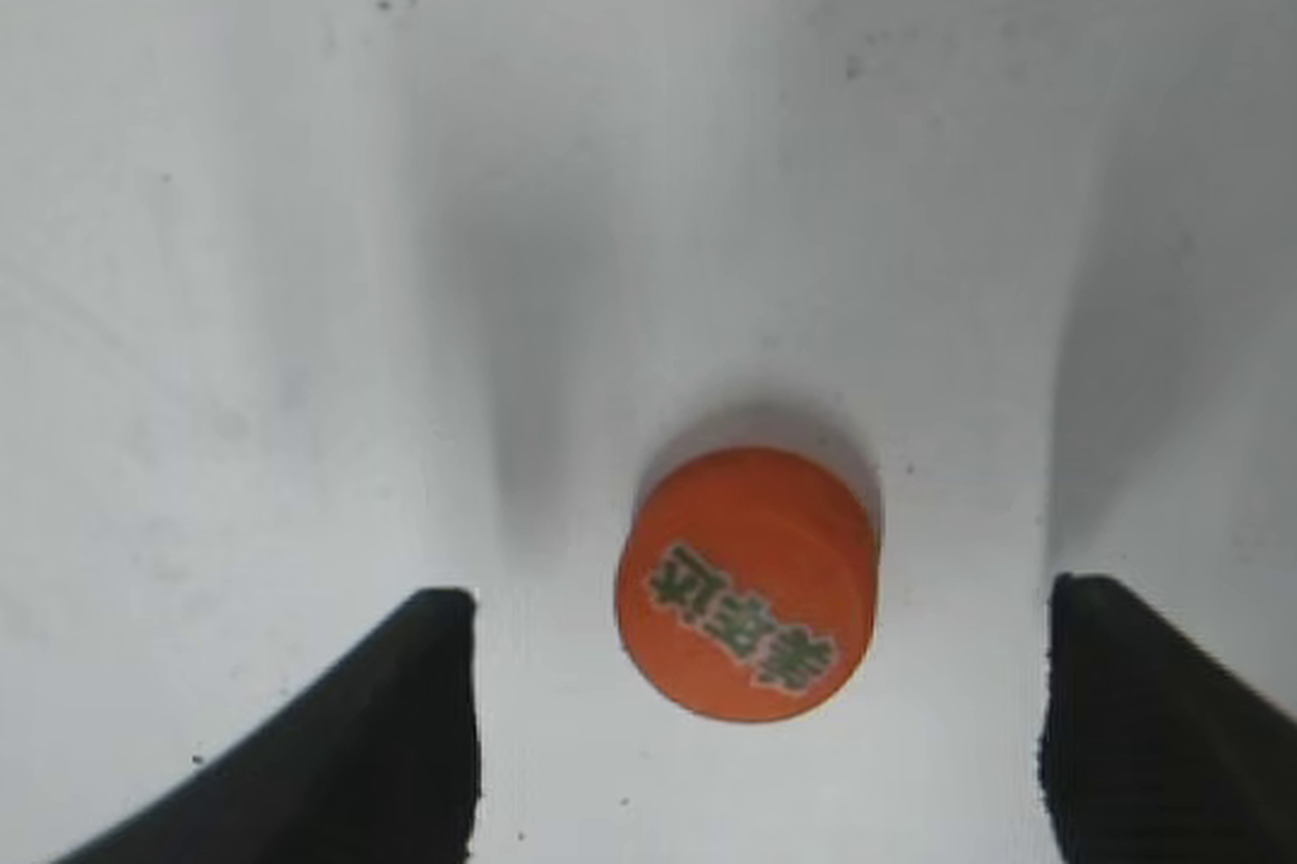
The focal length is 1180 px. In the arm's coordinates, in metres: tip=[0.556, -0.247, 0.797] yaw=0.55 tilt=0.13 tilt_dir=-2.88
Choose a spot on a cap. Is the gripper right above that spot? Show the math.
Cap: pixel (749, 583)
Spot straight below the gripper: (769, 645)
Offset right in the picture ≈ -0.003 m
Offset up in the picture ≈ 0.007 m
Picture right, in the arm's axes = (cos(yaw), sin(yaw)) = (cos(0.55), sin(0.55)) = (0.853, 0.523)
Picture up, in the arm's axes = (-sin(yaw), cos(yaw)) = (-0.523, 0.853)
Move = offset right * picture right + offset up * picture up = -0.003 * (0.853, 0.523) + 0.007 * (-0.523, 0.853) = (-0.006, 0.004) m
Goal = tip + move = (0.556, -0.247) + (-0.006, 0.004) = (0.550, -0.243) m
Distance to move = sqrt((-0.006)^2 + 0.004^2) = 0.007 m
Lined up (within 0.02 m)? 0.007 < 0.02, so yes
